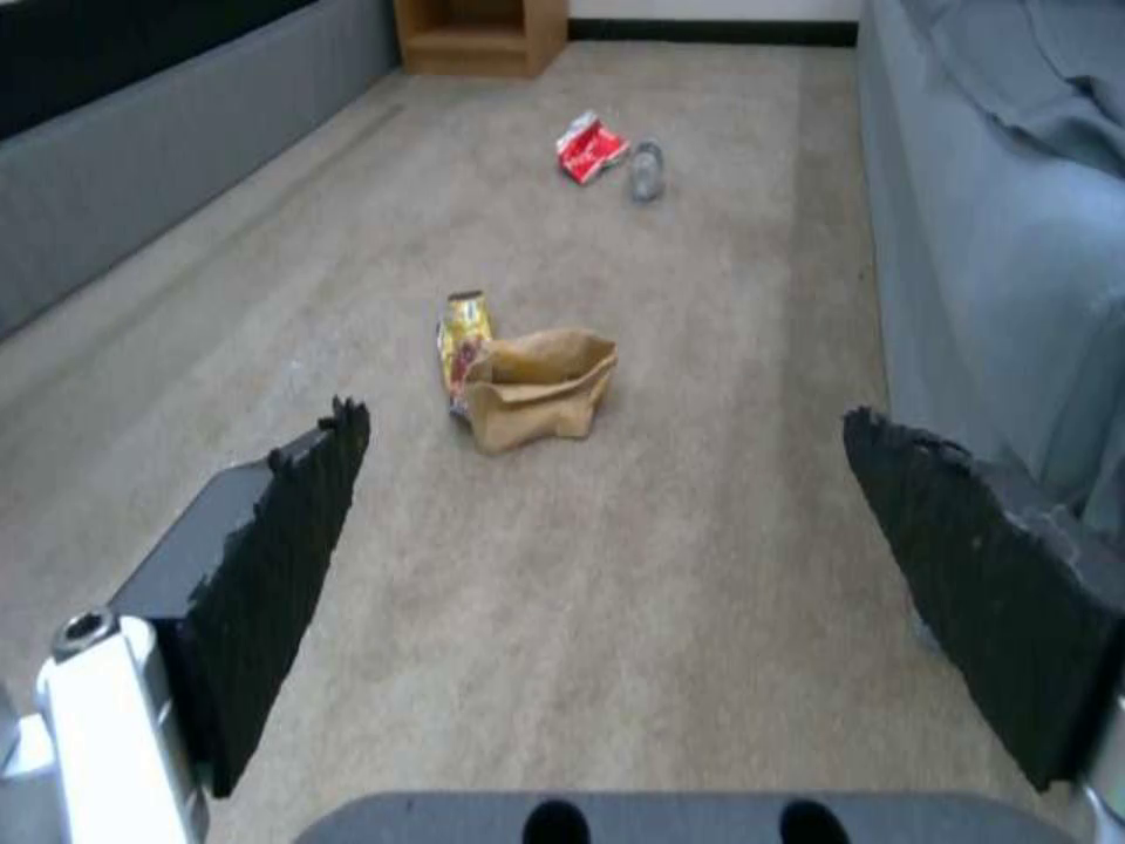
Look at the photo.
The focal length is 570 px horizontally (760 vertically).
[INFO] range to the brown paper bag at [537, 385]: 669 millimeters
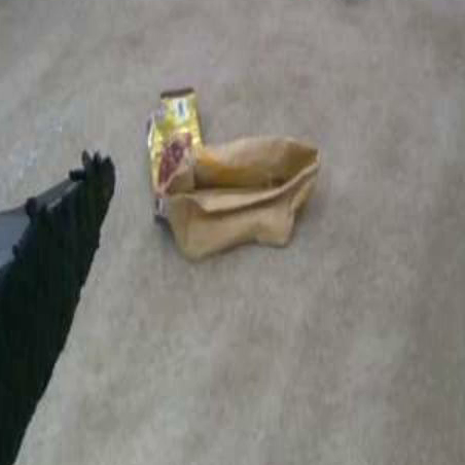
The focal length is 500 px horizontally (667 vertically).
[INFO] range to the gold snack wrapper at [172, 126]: 709 millimeters
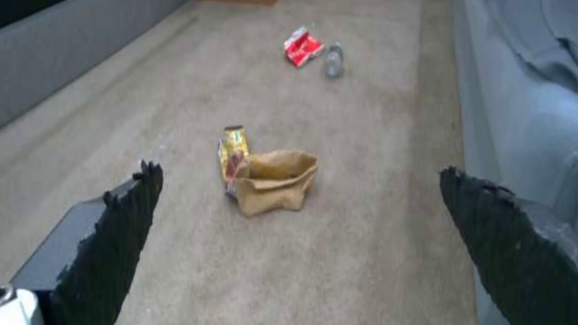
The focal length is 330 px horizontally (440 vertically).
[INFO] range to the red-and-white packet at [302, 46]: 1203 millimeters
